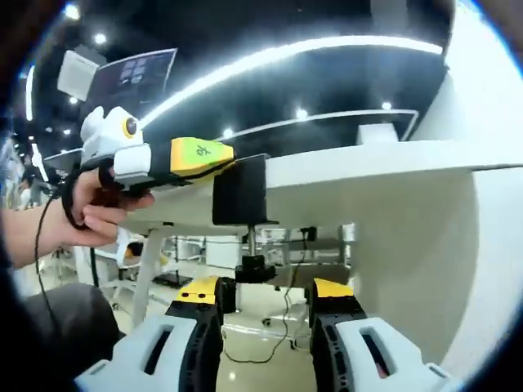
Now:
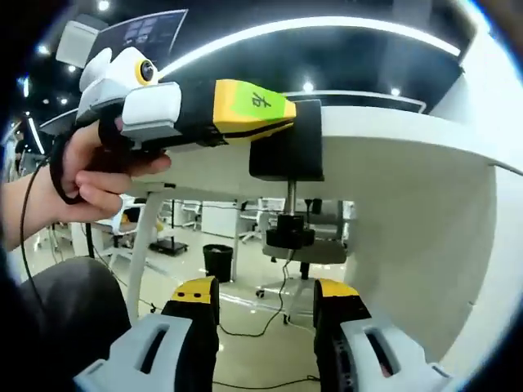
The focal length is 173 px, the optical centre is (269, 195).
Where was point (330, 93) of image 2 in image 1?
[322, 117]
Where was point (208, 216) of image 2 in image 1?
[212, 250]
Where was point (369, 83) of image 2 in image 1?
[360, 101]
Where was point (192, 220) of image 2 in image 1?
[197, 254]
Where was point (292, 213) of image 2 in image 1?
[253, 254]
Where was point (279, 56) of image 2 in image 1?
[269, 85]
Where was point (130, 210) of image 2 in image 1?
[133, 244]
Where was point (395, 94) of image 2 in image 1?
[387, 107]
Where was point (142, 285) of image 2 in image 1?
[148, 316]
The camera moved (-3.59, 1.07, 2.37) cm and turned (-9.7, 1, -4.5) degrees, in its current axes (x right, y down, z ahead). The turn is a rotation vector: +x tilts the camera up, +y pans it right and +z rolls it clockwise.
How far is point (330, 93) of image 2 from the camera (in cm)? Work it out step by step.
In image 1: (322, 117)
Lens distortion: too large to triangulate
Estimated depth ~ 261.4 cm
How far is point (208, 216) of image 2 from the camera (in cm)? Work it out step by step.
In image 1: (212, 250)
Lens distortion: small
Without the rotation = (212, 250) rotated by (9.7, -1, 4.5) degrees = (208, 215)
Disparity in y = 215 - 216 = -1 px, too small to triangulate
Estimated depth ~ 312.5 cm
